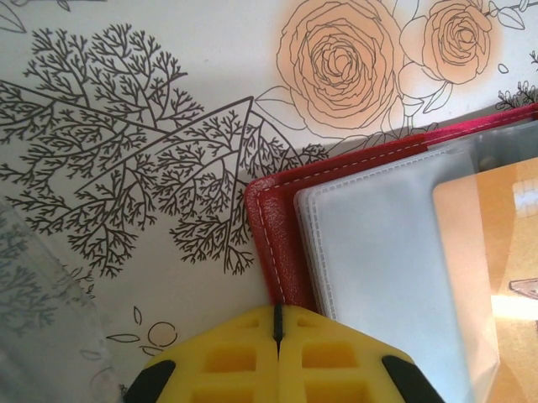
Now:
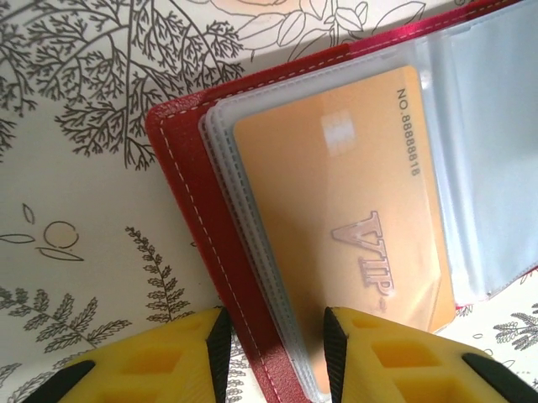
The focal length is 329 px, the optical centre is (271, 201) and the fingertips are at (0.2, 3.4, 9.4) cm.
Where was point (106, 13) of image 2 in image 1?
[221, 141]
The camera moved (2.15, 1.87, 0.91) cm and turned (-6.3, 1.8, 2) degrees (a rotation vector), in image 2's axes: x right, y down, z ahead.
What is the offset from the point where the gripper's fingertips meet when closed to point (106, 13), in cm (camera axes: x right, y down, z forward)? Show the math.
Same point in image 1: (221, 141)
Lens distortion: small
Without the rotation = (221, 141) rotated by (6.3, -1.8, -2) degrees = (206, 104)
Disparity in x = 206 − 106 = 100 px
Pixels from centre = 206 − 271 = -65 px
Depth = (focal length × move right − pixels from centre × move ahead) / disparity = (329 × 2.15 − (-65) × 0.91) / 100 = (707.35 − (-59.15)) / 100 = 766.5 / 100 = 7.7 cm
Right of the camera = (x − centre x) × depth / focal length = (106 − 271) × 7.7 / 329 = -3.9 cm
Down from the camera = (y − centre y) × depth / focal length = (13 − 201) × 7.7 / 329 = -4.4 cm
From the fingertips = (right, down, depth) − fingertips = (-3.9, -4.4, 7.7) − (0.2, 3.4, 9.4) = (-4.1, -7.8, -1.7) cm
Would closing now pinch that exact spot? no
